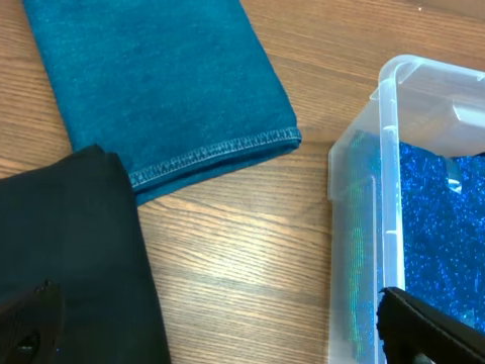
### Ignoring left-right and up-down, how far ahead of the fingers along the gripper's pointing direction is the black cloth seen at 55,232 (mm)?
Approximately 145 millimeters

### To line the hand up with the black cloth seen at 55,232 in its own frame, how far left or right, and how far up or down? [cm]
Left by 13.0 centimeters and down by 7.7 centimeters

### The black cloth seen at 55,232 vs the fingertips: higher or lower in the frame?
Higher

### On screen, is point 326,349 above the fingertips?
No

